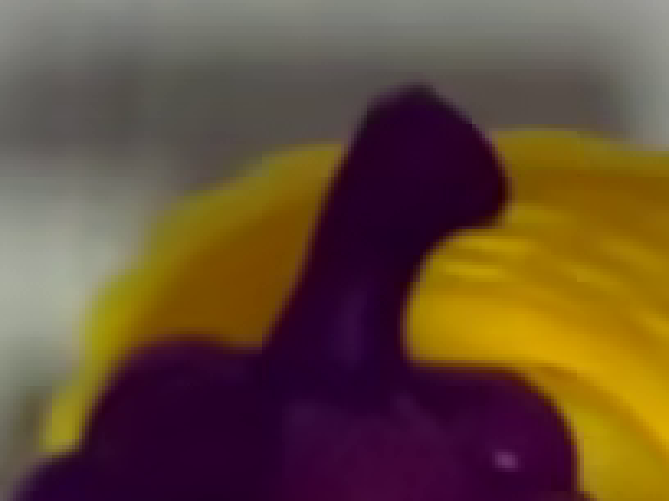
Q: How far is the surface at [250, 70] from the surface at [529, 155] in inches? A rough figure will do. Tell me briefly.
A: approx 5 inches
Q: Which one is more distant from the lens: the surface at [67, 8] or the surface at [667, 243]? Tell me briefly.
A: My answer is the surface at [67, 8].
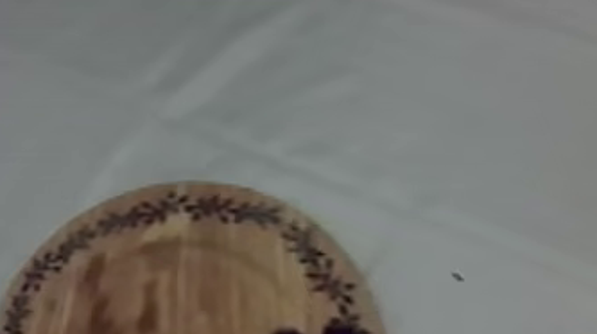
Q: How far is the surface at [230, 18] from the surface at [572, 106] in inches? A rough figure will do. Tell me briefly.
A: approx 12 inches
